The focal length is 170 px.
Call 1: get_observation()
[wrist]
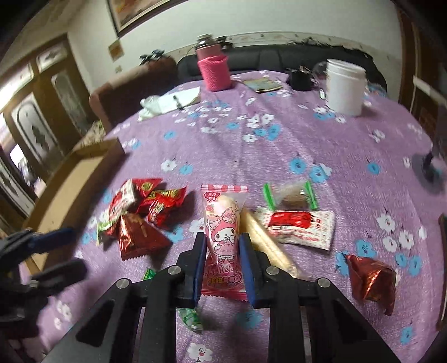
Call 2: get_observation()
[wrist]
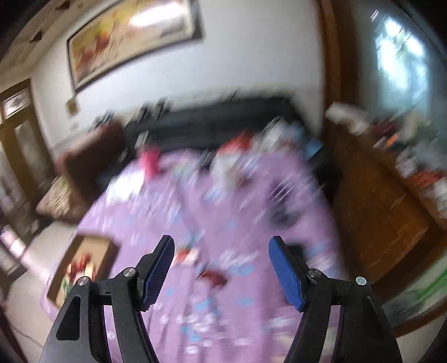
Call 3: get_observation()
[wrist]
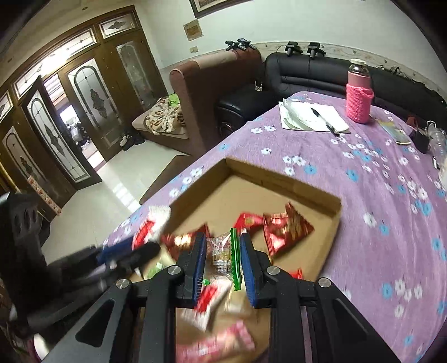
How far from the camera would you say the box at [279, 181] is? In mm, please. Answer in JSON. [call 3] {"answer_mm": 243}
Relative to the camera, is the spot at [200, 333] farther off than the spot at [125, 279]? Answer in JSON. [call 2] {"answer": true}
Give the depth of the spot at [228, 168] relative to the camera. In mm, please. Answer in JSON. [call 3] {"answer_mm": 301}
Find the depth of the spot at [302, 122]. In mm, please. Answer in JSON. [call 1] {"answer_mm": 246}
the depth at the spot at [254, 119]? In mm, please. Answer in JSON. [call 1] {"answer_mm": 274}
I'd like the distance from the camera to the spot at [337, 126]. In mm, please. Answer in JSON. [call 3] {"answer_mm": 336}
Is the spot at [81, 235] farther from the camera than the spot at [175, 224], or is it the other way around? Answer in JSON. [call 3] {"answer": "spot at [81, 235]"}
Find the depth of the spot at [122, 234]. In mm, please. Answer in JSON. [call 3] {"answer_mm": 267}
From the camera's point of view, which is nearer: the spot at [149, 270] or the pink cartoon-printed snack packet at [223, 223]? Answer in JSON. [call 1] {"answer": "pink cartoon-printed snack packet at [223, 223]"}
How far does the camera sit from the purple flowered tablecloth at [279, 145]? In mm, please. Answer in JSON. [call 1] {"answer_mm": 212}
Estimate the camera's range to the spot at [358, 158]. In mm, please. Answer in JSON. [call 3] {"answer_mm": 260}
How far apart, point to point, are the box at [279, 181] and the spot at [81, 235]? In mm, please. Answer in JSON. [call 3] {"answer_mm": 2183}
